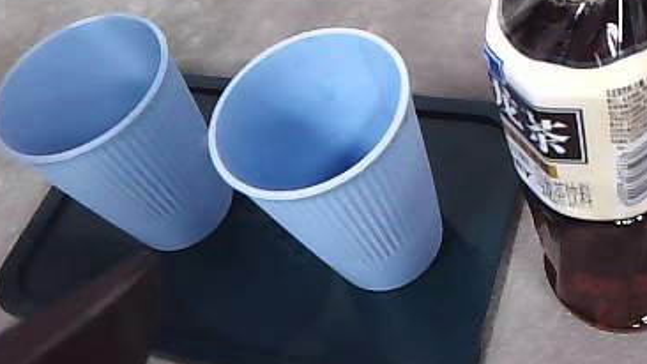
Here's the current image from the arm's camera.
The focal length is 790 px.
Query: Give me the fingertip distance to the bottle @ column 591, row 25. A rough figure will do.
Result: approx. 4 in
